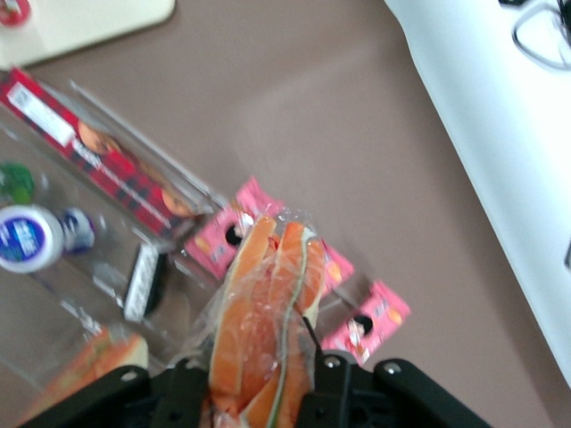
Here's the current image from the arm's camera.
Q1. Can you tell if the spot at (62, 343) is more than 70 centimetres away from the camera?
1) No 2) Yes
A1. 1)

